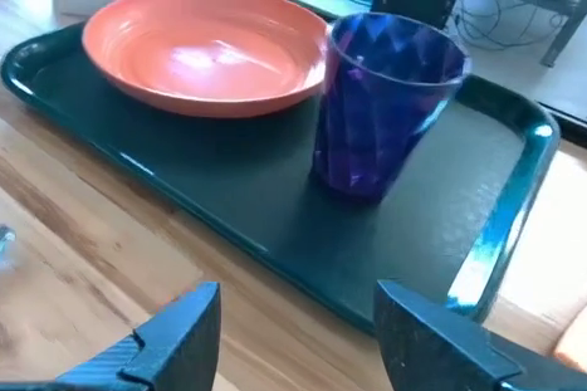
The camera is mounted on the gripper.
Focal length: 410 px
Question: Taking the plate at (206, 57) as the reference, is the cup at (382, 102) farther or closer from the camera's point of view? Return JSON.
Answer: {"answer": "closer"}

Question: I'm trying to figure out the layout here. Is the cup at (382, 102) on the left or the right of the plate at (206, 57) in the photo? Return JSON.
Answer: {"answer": "right"}

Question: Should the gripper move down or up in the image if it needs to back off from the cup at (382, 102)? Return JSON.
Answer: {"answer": "down"}

